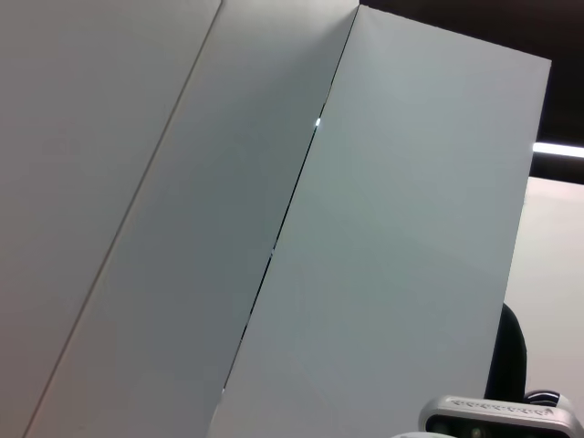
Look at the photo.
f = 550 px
pixel column 298, row 302 distance to camera	36.3 in.
lens-to-pixel column 552, row 149 distance	150.2 in.
pixel column 63, row 250 distance from lens	19.6 in.
range to pixel column 399, row 18	43.6 in.
pixel column 569, row 97 range from camera	138.6 in.
pixel column 172, row 129 depth (from camera)	24.2 in.
